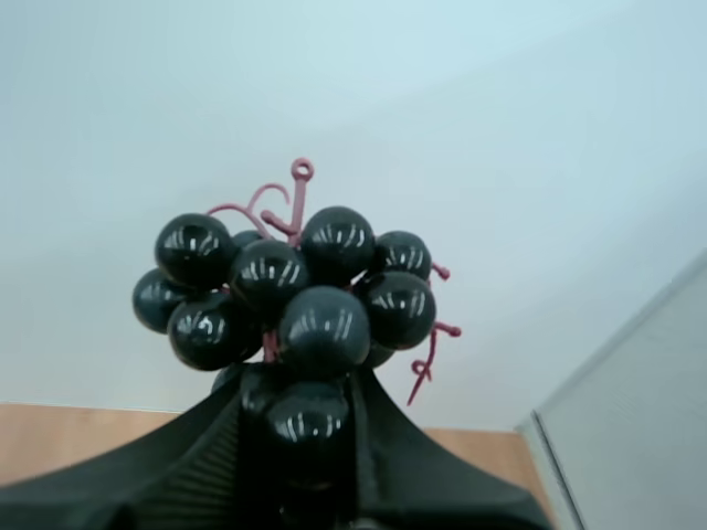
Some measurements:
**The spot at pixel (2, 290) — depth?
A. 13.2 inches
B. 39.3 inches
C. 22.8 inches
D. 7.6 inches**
A

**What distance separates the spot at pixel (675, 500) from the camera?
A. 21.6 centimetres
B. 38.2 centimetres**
B

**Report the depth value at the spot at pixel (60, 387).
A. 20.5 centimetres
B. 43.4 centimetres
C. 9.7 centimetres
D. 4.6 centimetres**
B

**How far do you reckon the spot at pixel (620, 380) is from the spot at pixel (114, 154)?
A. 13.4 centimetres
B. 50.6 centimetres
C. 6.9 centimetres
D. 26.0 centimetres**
B

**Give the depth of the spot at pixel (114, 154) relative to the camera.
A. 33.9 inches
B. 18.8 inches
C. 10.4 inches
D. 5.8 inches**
C

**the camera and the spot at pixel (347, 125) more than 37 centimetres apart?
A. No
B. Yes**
A

